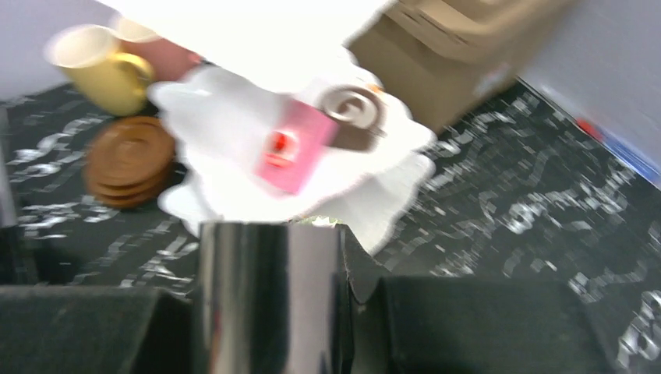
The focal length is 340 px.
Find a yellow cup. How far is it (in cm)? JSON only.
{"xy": [111, 74], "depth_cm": 43.3}
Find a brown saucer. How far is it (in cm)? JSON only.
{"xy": [132, 151], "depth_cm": 43.1}
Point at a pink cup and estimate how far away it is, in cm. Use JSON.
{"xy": [173, 60], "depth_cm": 47.2}
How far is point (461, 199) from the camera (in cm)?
42.7
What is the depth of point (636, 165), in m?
0.446
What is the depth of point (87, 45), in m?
0.446
